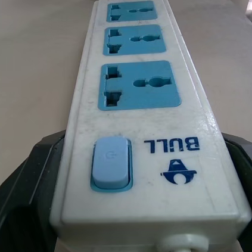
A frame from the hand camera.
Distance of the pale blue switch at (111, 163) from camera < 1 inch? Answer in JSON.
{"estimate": false}

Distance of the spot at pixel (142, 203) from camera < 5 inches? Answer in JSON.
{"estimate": true}

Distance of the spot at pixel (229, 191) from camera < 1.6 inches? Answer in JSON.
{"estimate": false}

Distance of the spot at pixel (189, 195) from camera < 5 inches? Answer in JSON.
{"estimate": true}

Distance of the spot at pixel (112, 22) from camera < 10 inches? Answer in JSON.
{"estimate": true}

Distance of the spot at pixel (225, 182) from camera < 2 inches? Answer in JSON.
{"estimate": false}

